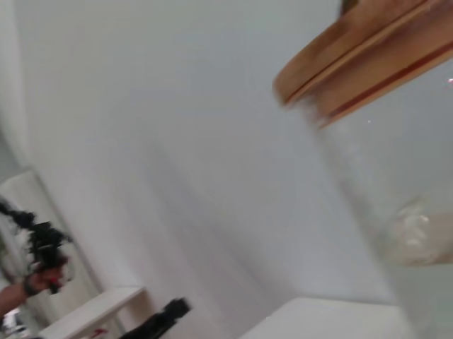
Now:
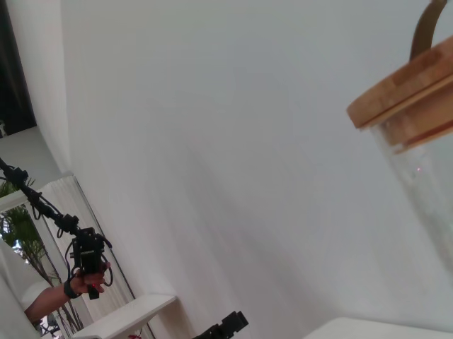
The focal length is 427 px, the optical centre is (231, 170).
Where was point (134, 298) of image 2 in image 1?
[100, 292]
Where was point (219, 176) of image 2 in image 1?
[178, 165]
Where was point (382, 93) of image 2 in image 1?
[298, 70]
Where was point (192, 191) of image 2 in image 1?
[153, 181]
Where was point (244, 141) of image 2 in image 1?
[201, 129]
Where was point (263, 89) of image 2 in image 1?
[217, 75]
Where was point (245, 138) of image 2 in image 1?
[202, 125]
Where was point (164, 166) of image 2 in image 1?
[124, 157]
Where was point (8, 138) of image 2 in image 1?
out of view
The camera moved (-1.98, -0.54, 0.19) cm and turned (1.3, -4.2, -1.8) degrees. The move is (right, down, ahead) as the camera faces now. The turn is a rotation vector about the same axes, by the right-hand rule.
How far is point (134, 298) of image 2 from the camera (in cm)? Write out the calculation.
In image 1: (100, 292)
Lens distortion: small
Corrected for the turn = (100, 292) rotated by (-1.3, 4.2, 1.8) degrees = (129, 296)
Disparity in x = 129 − 134 = -5 px, too small to triangulate
Depth ≈ 279.7 cm
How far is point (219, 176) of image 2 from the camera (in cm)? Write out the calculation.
In image 1: (178, 165)
Lens distortion: small
Corrected for the turn = (178, 165) rotated by (-1.3, 4.2, 1.8) degrees = (210, 174)
Disparity in x = 210 − 219 = -9 px, too small to triangulate
Depth ≈ 99.8 cm
